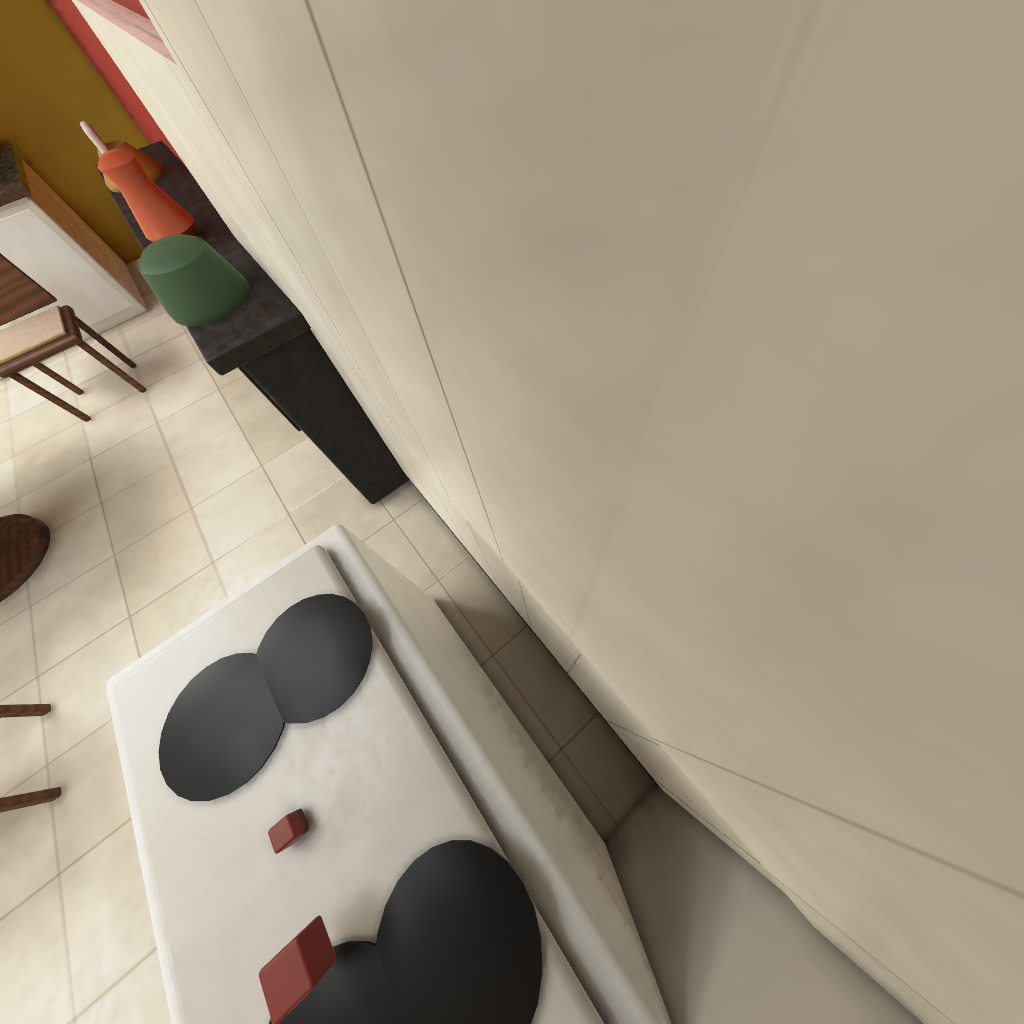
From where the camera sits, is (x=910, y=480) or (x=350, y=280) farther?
(x=350, y=280)

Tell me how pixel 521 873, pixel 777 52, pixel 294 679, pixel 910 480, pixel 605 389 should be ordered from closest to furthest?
pixel 777 52 < pixel 910 480 < pixel 605 389 < pixel 521 873 < pixel 294 679

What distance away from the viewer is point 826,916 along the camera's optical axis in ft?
1.404

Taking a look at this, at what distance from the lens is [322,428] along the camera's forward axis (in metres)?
1.491

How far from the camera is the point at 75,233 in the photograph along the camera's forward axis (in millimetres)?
2787

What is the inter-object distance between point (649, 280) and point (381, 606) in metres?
0.872

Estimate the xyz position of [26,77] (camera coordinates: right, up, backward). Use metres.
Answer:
(-3.632, 3.250, -2.687)

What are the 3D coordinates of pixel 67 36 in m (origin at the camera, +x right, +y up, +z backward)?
(-3.318, 3.549, -2.681)

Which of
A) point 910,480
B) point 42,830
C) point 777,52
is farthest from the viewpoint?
point 42,830

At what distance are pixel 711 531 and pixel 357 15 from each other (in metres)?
0.249

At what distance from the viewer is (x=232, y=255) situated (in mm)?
1318

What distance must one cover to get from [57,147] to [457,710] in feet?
17.841

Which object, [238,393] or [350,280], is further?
[238,393]

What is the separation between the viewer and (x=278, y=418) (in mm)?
2410

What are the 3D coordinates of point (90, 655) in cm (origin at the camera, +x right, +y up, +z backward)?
(-209.3, -71.3, -178.3)

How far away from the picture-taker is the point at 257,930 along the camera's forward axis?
0.585 m

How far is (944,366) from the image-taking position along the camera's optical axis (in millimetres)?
70

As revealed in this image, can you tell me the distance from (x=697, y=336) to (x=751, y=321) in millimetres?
16

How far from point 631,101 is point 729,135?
0.089ft

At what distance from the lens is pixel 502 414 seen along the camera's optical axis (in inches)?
10.69

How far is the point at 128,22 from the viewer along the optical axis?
2.064 ft

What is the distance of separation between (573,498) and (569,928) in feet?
2.478

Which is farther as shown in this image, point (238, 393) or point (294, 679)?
point (238, 393)
